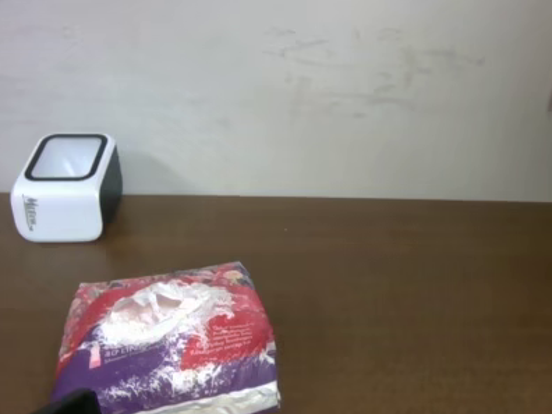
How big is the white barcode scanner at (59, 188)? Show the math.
Physical size ≈ 11.6 cm
Edge pixels: (13, 188), (121, 188)
Size in pixels = 121 − 13 = 108 px
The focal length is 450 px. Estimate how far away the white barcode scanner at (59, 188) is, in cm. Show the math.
Depth = focal length × physical size / size in pixels = 450 × 11.6 / 108 = 48.3 cm
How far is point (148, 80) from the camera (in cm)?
54.6
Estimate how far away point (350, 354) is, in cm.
35.9
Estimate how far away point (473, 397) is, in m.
0.32
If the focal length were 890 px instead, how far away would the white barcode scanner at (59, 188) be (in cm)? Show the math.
Depth = focal length × physical size / size in pixels = 890 × 11.6 / 108 = 95.6 cm
